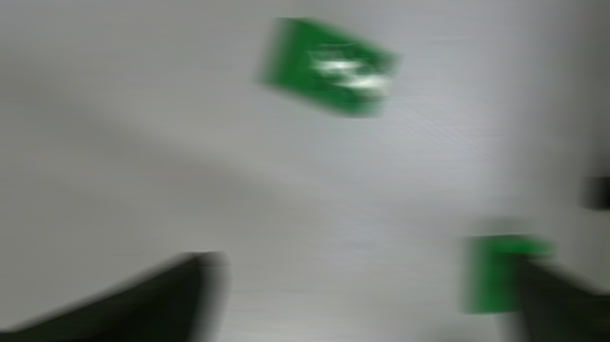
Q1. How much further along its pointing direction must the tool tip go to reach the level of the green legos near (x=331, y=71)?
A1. About 10.3 cm along the axis.

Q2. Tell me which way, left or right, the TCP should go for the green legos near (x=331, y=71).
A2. That's left.

